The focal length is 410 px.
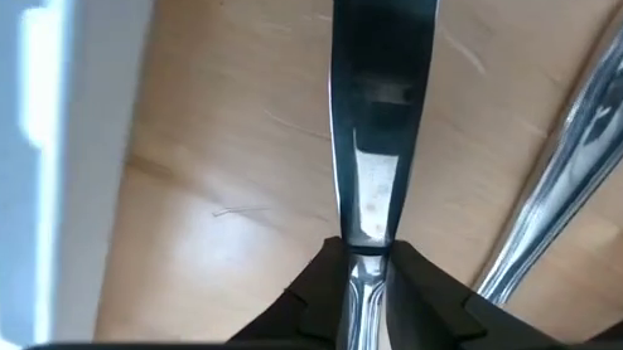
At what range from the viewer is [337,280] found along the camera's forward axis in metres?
0.076

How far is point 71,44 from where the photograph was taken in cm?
10.7

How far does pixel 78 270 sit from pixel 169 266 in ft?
0.118

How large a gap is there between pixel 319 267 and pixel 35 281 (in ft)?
0.448

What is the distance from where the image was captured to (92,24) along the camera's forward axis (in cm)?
10.3

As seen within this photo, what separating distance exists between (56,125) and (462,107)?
11.3 cm

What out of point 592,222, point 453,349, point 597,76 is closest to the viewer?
point 453,349

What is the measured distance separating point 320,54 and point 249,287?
9.1 cm

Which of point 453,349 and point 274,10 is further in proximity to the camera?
point 274,10

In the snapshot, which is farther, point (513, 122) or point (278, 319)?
point (513, 122)

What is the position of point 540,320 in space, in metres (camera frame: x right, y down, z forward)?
(0.081, 0.052, 0.140)

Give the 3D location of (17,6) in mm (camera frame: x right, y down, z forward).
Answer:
(-71, -41, 103)

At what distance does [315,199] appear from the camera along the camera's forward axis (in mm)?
125

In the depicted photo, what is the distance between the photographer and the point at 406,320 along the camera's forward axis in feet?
0.277

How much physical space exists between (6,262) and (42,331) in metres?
0.045

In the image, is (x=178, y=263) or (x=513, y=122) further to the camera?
(x=178, y=263)

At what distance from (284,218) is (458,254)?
0.057 metres

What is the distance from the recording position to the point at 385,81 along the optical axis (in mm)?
83

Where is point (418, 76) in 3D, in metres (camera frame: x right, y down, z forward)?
(0.021, -0.020, 0.082)

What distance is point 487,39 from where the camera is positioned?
0.306 feet

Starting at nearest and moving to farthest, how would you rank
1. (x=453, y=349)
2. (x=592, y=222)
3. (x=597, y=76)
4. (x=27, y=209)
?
(x=453, y=349) < (x=597, y=76) < (x=592, y=222) < (x=27, y=209)

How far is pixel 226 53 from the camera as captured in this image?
104 mm

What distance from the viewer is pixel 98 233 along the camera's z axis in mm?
144
